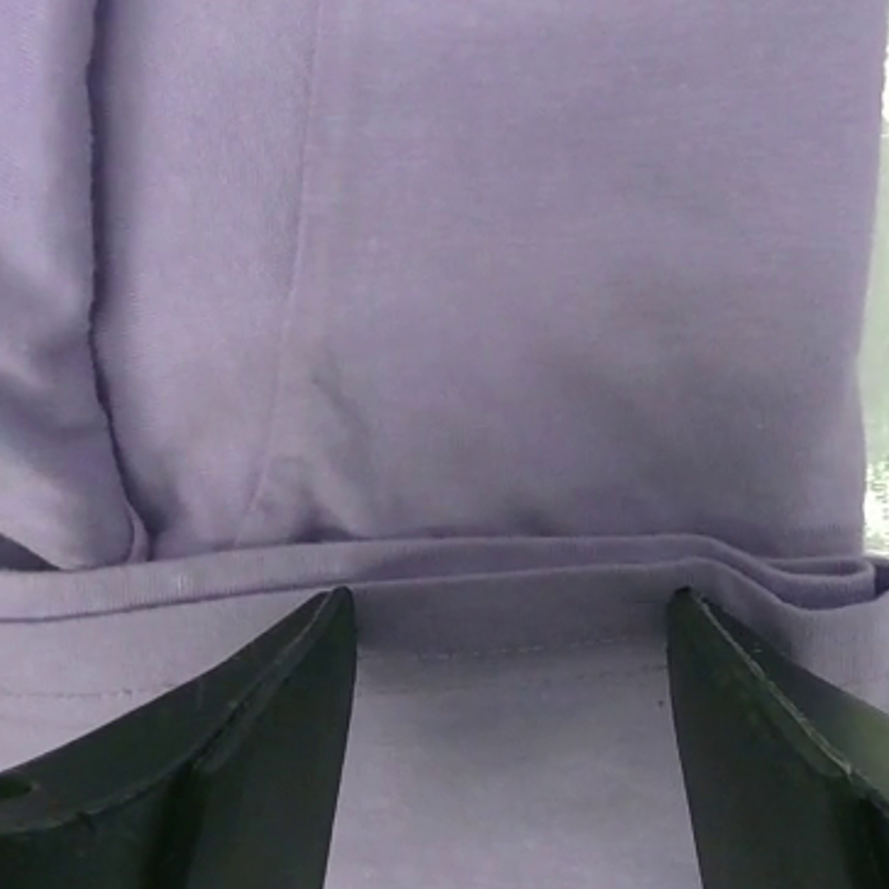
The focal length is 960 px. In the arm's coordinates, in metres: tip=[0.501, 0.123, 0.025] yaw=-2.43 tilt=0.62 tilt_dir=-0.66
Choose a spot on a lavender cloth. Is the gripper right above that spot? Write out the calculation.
Lavender cloth: at (201, 264)
Going straight down, the gripper lands at: (508, 616)
Error right in the image ≈ -0.046 m
Error up in the image ≈ 0.053 m
Image right, in the arm's axes = (cos(yaw), sin(yaw)) = (cos(-2.43), sin(-2.43)) = (-0.757, -0.653)
Image up, in the arm's axes = (-sin(yaw), cos(yaw)) = (0.653, -0.757)
Move = error right × image right + error up × image up = -0.046 × (-0.757, -0.653) + 0.053 × (0.653, -0.757) = (0.069, -0.010) m
Target = tip + move = (0.501, 0.123) + (0.069, -0.010) = (0.570, 0.113) m
Length of the move = √(0.069² + (-0.010)²) = 0.070 m
Lined up (within 0.02 m)? 0.070 ≥ 0.02, so no
